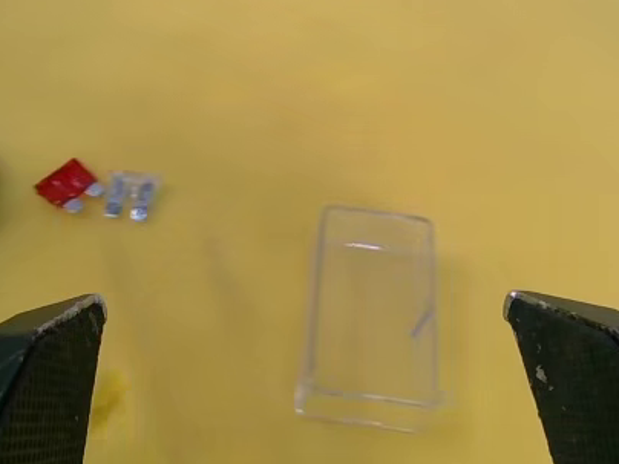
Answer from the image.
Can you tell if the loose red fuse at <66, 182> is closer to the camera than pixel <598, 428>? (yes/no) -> no
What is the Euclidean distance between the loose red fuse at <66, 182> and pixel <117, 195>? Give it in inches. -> 0.7 inches
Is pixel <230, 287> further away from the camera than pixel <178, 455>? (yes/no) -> yes
